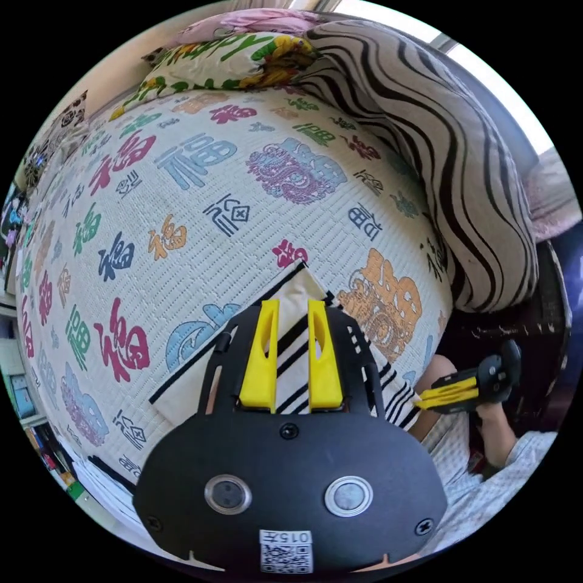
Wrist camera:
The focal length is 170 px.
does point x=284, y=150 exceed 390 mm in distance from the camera no
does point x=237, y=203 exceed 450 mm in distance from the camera no
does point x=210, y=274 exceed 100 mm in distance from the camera yes
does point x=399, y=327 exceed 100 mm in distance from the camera yes
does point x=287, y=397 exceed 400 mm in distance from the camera no
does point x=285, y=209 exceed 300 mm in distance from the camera no
